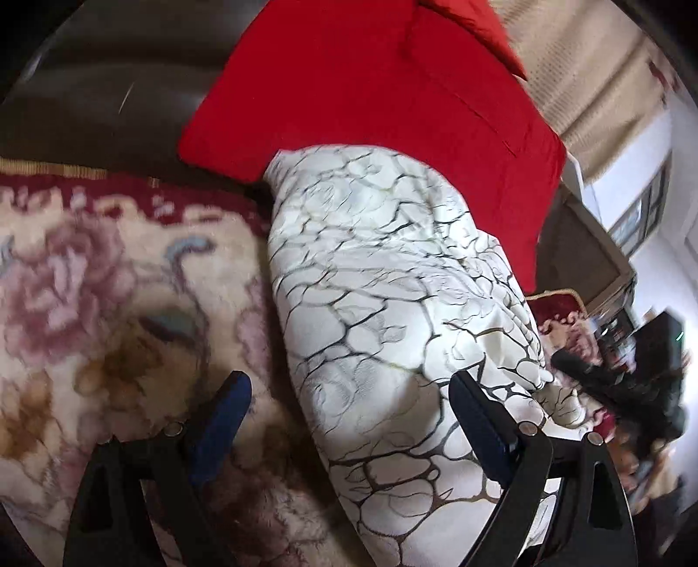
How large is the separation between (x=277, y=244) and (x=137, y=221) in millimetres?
131

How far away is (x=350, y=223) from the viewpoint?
218 millimetres

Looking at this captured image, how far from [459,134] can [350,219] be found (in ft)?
1.191

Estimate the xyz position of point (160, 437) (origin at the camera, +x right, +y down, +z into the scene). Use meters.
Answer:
(-0.061, 0.044, 0.063)

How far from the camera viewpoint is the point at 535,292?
707 mm

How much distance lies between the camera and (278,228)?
0.691ft

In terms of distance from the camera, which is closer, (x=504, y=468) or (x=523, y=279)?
(x=504, y=468)

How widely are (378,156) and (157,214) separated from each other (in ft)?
0.705

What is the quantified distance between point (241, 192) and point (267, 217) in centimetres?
5.7

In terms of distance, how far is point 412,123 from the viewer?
0.361 metres

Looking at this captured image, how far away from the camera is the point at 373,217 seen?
222mm

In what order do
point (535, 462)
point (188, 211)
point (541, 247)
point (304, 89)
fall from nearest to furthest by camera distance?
point (535, 462) < point (188, 211) < point (304, 89) < point (541, 247)

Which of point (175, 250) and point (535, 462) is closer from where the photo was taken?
point (535, 462)

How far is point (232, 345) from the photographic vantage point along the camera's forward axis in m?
0.151

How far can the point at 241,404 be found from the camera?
0.099 meters

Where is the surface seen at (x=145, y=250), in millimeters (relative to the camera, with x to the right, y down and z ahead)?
(-156, -38, 161)

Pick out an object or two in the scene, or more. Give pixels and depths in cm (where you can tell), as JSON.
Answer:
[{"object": "floral blanket", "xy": [109, 284]}, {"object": "red cushion", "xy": [384, 96], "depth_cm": 32.3}]

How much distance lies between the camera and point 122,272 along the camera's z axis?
14.0 centimetres
